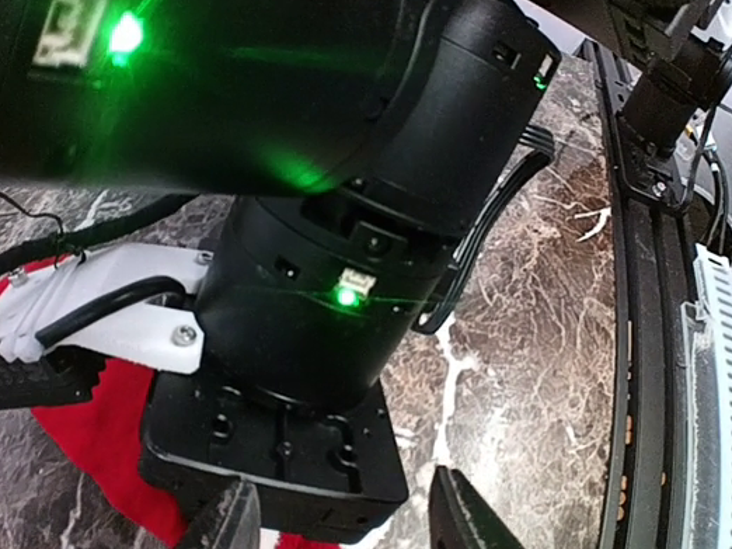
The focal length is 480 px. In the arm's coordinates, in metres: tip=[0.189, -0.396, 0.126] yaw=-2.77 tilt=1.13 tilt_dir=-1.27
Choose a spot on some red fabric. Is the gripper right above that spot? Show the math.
Red fabric: at (97, 433)
Going straight down, the gripper lands at: (337, 499)
Offset right in the picture: about -0.096 m
Offset up in the picture: about 0.036 m
Picture right, in the arm's axes = (cos(yaw), sin(yaw)) = (cos(-2.77), sin(-2.77)) = (-0.932, -0.363)
Picture up, in the arm's axes = (-sin(yaw), cos(yaw)) = (0.363, -0.932)
Move = offset right * picture right + offset up * picture up = -0.096 * (-0.932, -0.363) + 0.036 * (0.363, -0.932) = (0.103, 0.001) m
Target = tip + move = (0.189, -0.396) + (0.103, 0.001) = (0.292, -0.395) m
Length of the move = sqrt(0.103^2 + 0.001^2) = 0.103 m
Lined up (within 0.02 m)? 0.103 >= 0.02, so no
